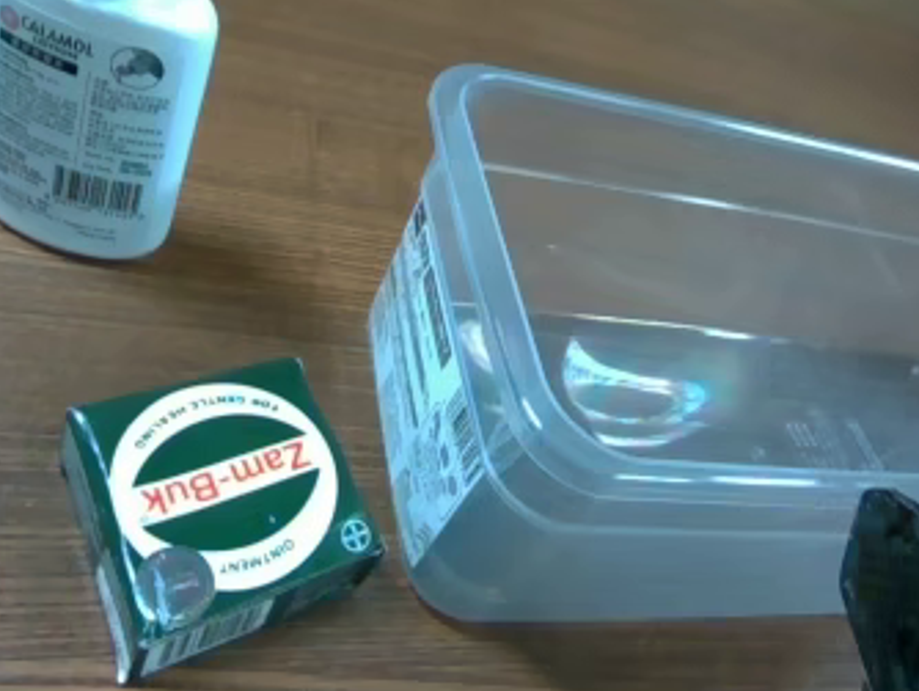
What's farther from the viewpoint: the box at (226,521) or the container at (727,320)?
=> The container
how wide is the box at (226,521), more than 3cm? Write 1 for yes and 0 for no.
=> 1
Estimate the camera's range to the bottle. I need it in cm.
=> 22.6cm
